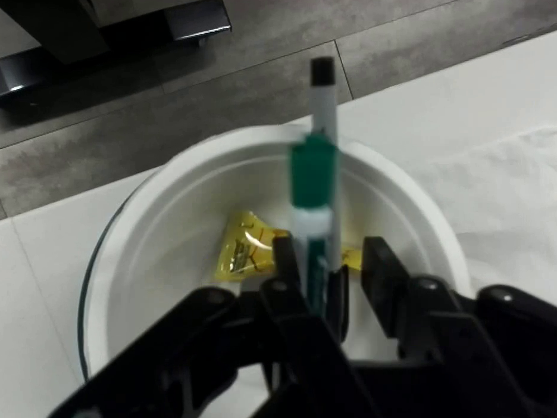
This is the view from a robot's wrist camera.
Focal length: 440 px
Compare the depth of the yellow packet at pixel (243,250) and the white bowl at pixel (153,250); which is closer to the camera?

The white bowl.

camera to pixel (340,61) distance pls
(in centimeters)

About 115.7 centimeters.

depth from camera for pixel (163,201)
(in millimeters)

About 179 millimeters.

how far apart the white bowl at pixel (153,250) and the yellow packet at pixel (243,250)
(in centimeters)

About 4.9 centimeters.

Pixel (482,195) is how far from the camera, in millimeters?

About 284 millimeters.

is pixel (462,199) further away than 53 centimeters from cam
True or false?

False.

